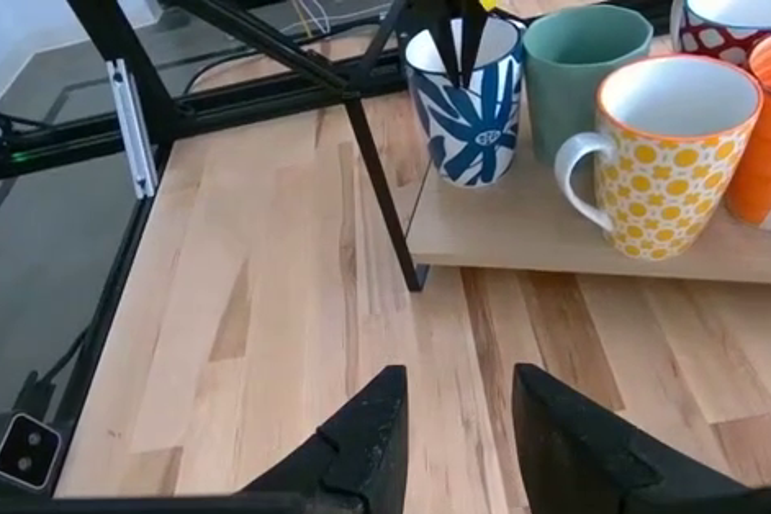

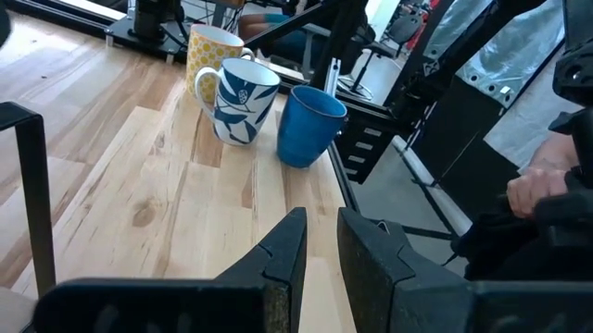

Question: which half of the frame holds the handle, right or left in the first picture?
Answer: right

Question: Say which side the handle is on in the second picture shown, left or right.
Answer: left

